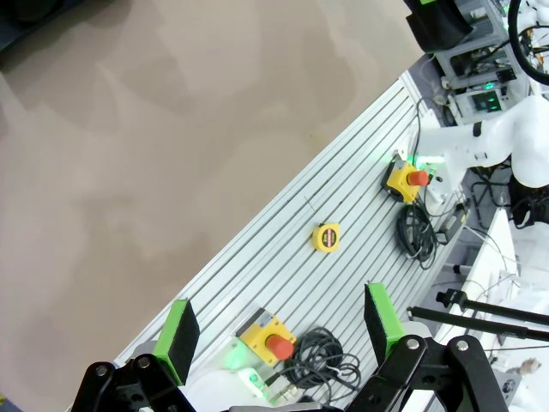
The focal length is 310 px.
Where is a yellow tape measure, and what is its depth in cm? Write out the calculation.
Pixel: (325, 238)
Edge pixels: (325, 223), (325, 252)
Size in pixels = 252 - 223 = 29 px
Actual size ≈ 6.0 cm
Distance = focal length × actual size / size in pixels = 310 × 6.0 / 29 = 64.1 cm
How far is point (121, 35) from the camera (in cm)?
32.3
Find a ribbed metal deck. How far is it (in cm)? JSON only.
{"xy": [343, 223], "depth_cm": 68.6}
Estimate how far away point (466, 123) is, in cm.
238.0
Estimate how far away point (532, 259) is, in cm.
221.5
